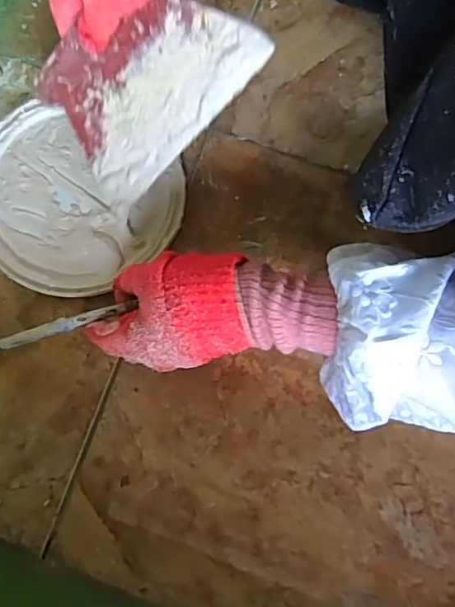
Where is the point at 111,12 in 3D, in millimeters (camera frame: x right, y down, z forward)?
(-76, -192, 319)

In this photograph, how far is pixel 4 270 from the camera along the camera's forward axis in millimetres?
419

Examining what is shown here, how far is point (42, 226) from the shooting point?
1.414 feet

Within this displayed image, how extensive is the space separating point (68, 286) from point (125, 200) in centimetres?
8.5

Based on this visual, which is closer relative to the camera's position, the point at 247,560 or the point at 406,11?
the point at 406,11

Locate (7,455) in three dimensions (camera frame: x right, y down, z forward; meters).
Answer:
(-0.174, 0.116, 0.420)

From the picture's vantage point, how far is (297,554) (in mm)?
443

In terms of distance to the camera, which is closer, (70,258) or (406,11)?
(406,11)

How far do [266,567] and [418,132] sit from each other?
34.0cm

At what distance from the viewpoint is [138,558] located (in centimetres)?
43.0

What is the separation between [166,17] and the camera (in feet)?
1.139

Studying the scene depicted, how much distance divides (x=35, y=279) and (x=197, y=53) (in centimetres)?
21.9

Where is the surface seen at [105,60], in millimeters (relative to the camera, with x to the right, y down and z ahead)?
(-92, -183, 370)

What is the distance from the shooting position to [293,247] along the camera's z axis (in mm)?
460

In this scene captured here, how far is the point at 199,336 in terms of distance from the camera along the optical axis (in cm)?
35.8

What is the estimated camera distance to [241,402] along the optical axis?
1.467 feet

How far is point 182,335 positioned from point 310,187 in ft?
0.639

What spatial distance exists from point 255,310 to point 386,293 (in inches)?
3.13

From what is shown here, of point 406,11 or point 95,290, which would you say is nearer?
point 406,11

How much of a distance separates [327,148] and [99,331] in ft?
0.846

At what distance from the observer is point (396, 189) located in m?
0.289
